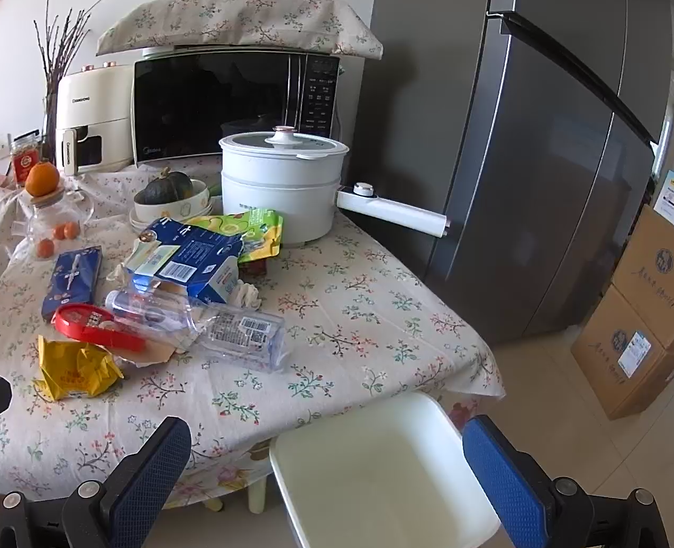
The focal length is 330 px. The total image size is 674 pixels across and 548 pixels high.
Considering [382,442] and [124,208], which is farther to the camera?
[124,208]

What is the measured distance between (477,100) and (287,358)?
52.9 cm

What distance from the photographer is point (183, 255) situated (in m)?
0.418

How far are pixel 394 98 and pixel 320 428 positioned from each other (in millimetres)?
768

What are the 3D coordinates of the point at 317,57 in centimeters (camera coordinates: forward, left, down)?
(60.0, 3.9, -47.9)

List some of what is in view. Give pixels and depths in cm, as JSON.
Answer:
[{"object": "white bin", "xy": [380, 499], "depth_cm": 37.8}]

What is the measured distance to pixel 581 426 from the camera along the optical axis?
0.652m

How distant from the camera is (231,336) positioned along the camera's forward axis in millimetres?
299

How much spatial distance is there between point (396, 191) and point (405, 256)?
0.548ft

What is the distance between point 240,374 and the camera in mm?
323

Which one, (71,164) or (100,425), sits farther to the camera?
(71,164)

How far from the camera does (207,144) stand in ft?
2.116

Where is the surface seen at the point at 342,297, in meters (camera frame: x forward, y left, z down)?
(0.466, -0.007, 0.034)

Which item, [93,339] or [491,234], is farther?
[491,234]

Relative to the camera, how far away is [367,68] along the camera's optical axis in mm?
868

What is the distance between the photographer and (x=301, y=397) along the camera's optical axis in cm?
30.7

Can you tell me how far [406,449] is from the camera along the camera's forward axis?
42.2 cm

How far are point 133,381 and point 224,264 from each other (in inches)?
7.08
